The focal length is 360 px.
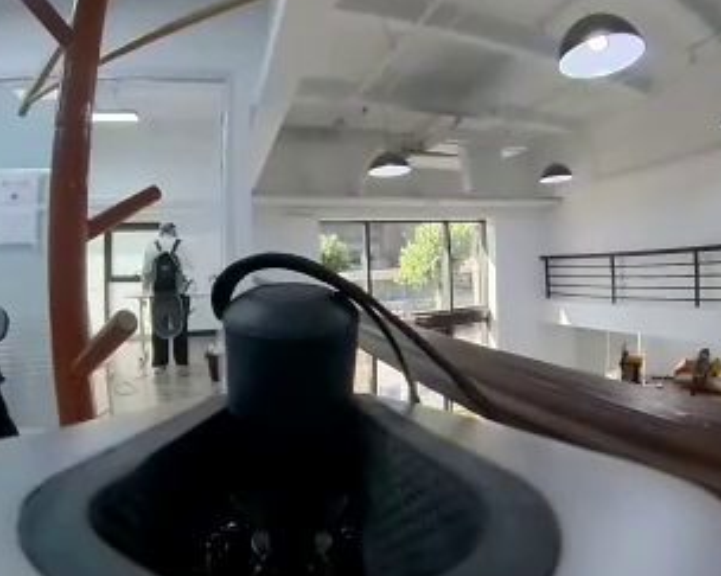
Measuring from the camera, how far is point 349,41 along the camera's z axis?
10.314ft

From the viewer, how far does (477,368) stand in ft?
1.690

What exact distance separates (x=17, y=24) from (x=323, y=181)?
4.377 meters

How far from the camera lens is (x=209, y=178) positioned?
414.4 cm

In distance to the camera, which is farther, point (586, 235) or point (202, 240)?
point (586, 235)

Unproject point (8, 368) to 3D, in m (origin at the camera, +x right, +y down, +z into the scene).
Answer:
(-2.200, 0.634, 1.656)

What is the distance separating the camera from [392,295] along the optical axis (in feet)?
20.759

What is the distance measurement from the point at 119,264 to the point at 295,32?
428.3 cm

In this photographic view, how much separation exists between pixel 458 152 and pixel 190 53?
13.110 feet

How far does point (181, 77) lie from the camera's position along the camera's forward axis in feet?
6.231

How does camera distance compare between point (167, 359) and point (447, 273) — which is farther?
point (447, 273)

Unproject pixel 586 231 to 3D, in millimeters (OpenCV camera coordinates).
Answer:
(3953, -856, 5869)

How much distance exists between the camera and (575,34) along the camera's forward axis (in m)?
1.576

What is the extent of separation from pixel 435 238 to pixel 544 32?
3792mm

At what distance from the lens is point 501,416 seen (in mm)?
441

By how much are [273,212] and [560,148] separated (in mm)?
5118

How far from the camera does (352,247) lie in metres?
6.084

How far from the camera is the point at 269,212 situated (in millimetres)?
5324

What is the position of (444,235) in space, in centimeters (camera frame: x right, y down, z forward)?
(155.5, -92.7, 657.6)

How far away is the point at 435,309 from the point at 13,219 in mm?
6218

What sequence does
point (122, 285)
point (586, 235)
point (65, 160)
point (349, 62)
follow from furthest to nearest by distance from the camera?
point (586, 235) > point (122, 285) > point (349, 62) > point (65, 160)

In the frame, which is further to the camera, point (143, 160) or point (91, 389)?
point (143, 160)

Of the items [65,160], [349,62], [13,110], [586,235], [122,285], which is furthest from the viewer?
[586,235]
